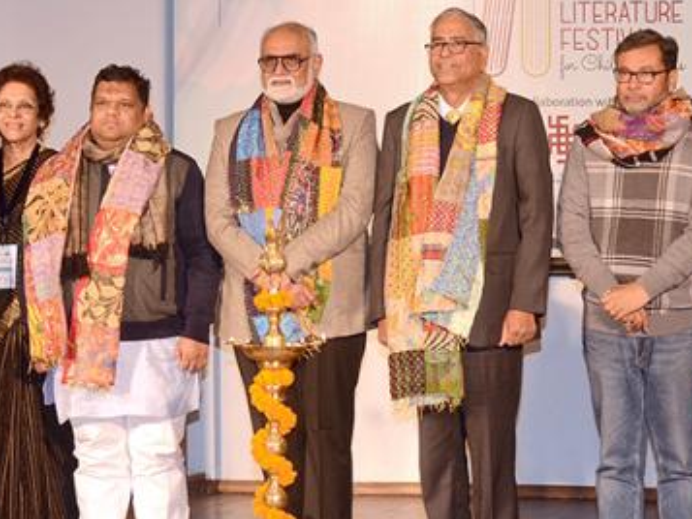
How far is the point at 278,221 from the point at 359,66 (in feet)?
8.26

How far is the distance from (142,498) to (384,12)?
2864 mm

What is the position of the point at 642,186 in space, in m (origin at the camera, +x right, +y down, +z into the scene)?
(0.82, -0.20, 5.34)

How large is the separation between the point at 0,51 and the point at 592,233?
329cm

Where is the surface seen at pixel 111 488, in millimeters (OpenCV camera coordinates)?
(-682, 669, 5716)

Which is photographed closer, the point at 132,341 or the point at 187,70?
the point at 132,341

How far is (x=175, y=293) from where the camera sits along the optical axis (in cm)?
566

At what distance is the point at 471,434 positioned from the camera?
5.29 m

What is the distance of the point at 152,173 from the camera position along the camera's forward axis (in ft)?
18.6

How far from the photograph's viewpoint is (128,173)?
5.66 m

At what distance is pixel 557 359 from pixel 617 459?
2428 mm

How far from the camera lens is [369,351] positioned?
796 centimetres

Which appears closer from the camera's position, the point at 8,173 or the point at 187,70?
the point at 8,173

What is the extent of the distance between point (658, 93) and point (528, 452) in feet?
9.12

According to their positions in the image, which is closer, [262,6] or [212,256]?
[212,256]

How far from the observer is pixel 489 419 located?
17.3ft

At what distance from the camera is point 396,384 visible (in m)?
5.30

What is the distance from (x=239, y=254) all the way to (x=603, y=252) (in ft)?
3.33

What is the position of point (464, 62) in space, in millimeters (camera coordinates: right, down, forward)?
(322, -536, 5306)

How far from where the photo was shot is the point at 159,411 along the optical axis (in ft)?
18.5

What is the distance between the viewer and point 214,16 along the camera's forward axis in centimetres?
805
